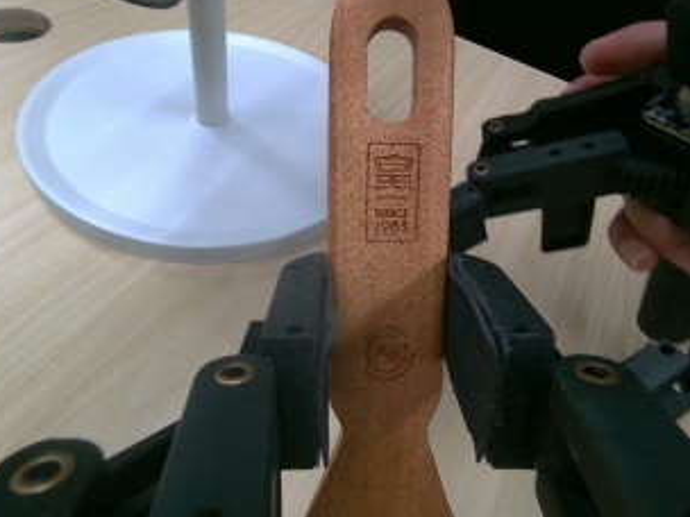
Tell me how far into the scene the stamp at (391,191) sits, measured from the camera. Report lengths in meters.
about 0.089 meters
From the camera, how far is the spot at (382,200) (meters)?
about 0.089 meters
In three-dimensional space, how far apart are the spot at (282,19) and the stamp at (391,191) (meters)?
about 0.367 meters
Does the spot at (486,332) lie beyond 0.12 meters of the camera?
nope
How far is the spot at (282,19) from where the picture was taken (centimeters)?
about 40.1 centimeters
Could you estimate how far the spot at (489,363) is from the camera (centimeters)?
about 7.3 centimeters
